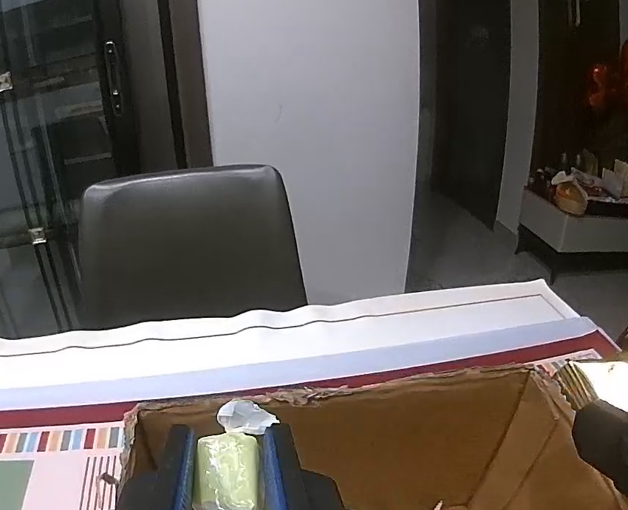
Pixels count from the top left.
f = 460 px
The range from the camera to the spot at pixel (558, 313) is 58 cm.
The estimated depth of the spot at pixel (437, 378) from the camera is 23 cm.
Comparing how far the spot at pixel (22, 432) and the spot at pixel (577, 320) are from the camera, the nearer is the spot at pixel (22, 432).
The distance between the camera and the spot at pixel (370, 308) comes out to 58 cm.
